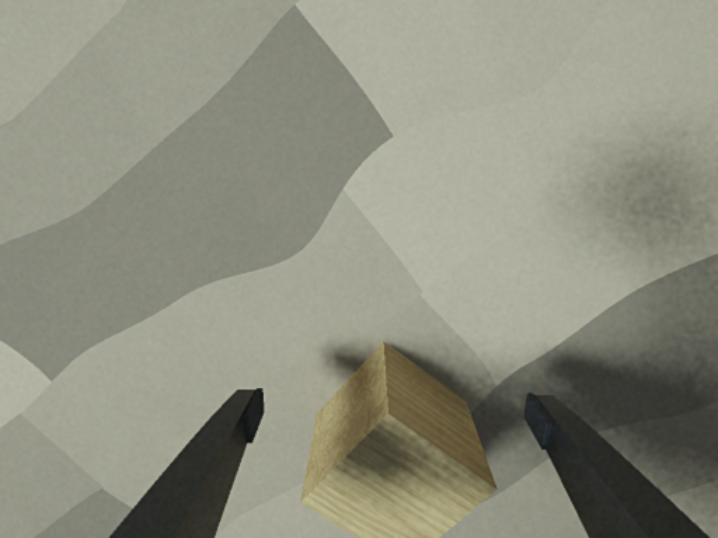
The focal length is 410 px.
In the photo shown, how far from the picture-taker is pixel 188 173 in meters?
0.172

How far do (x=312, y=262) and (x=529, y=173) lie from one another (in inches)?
3.87

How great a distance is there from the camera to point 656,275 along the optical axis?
7.12 inches

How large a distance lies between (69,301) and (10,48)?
0.346 ft

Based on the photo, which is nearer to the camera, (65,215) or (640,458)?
(65,215)

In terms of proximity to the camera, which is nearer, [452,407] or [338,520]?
[338,520]

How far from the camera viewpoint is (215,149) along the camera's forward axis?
16.9 cm

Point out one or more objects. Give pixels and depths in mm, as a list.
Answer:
- cube [396, 454]: 150 mm

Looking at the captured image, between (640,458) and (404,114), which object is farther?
(640,458)

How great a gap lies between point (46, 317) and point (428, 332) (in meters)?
0.179

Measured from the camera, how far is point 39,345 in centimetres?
20.0

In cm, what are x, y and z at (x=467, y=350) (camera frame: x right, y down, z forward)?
(5.1, 3.9, 19.5)

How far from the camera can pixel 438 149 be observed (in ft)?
0.546

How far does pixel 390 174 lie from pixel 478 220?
0.042 metres

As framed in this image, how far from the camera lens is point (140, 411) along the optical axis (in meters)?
0.210

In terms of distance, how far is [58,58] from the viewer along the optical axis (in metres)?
0.159

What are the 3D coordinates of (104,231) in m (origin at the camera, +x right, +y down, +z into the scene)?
(-0.111, -0.016, 0.181)

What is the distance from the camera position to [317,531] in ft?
0.766
